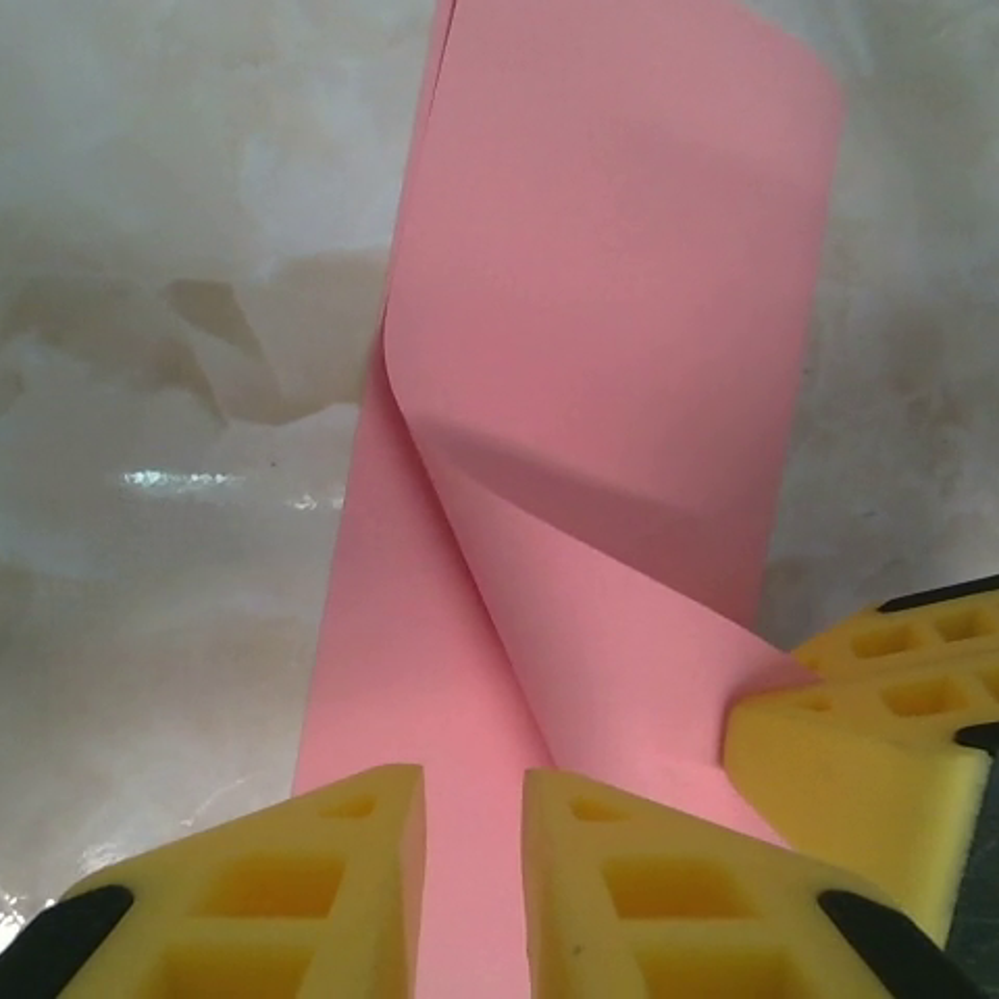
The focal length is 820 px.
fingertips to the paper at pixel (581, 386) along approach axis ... 8 centimeters.
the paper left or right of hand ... Right.
